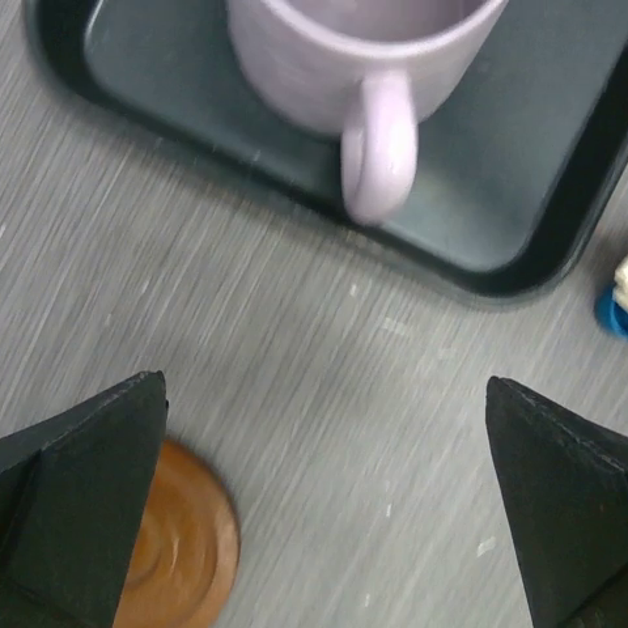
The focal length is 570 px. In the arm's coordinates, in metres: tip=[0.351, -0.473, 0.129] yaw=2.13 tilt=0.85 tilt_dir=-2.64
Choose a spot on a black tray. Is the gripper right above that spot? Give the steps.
Black tray: pixel (527, 140)
Going straight down, the gripper lands at: (310, 350)
Error right in the picture ≈ 0.097 m
Error up in the picture ≈ 0.095 m
Picture right, in the arm's axes = (cos(yaw), sin(yaw)) = (cos(2.13), sin(2.13)) = (-0.531, 0.848)
Picture up, in the arm's axes = (-sin(yaw), cos(yaw)) = (-0.848, -0.531)
Move = error right × picture right + error up × picture up = 0.097 × (-0.531, 0.848) + 0.095 × (-0.848, -0.531) = (-0.132, 0.032) m
Goal = tip + move = (0.351, -0.473) + (-0.132, 0.032) = (0.219, -0.441) m
Length of the move = √((-0.132)² + 0.032²) = 0.136 m
Lined up (within 0.02 m)? 0.136 ≥ 0.02, so no
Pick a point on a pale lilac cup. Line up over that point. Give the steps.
Pale lilac cup: pixel (355, 64)
Going straight down, the gripper lands at: (310, 350)
Error right in the picture ≈ 0.011 m
Error up in the picture ≈ 0.092 m
Picture right, in the arm's axes = (cos(yaw), sin(yaw)) = (cos(2.13), sin(2.13)) = (-0.531, 0.848)
Picture up, in the arm's axes = (-sin(yaw), cos(yaw)) = (-0.848, -0.531)
Move = error right × picture right + error up × picture up = 0.011 × (-0.531, 0.848) + 0.092 × (-0.848, -0.531) = (-0.084, -0.040) m
Goal = tip + move = (0.351, -0.473) + (-0.084, -0.040) = (0.267, -0.513) m
Length of the move = √((-0.084)² + (-0.040)²) = 0.093 m
Lined up to begin with (within 0.02 m)? 0.093 ≥ 0.02, so no
